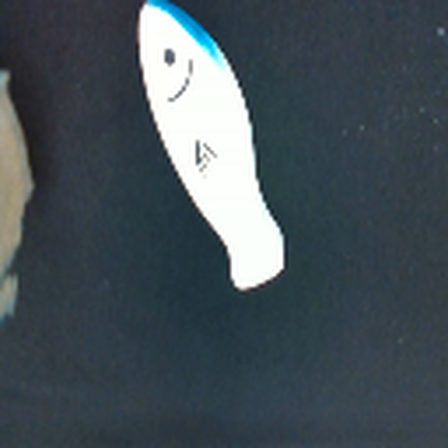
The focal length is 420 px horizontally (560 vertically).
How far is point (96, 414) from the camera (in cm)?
26.1
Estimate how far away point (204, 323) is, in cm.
23.4
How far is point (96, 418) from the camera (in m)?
0.262
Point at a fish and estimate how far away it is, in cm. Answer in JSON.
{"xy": [211, 141], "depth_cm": 17.6}
